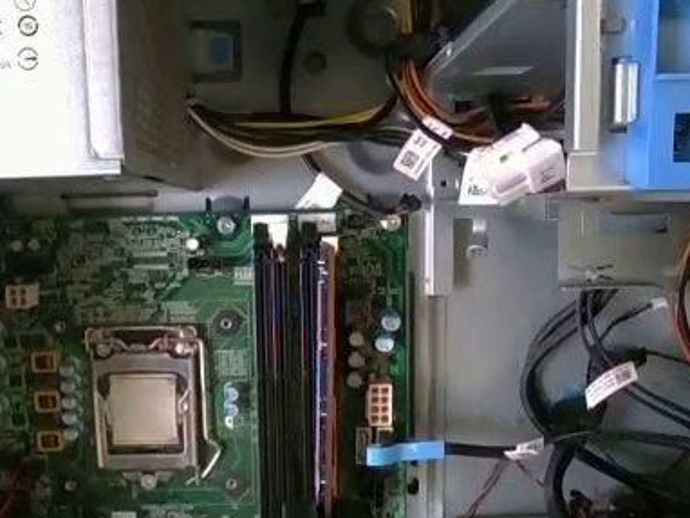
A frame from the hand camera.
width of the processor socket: 0.049 m
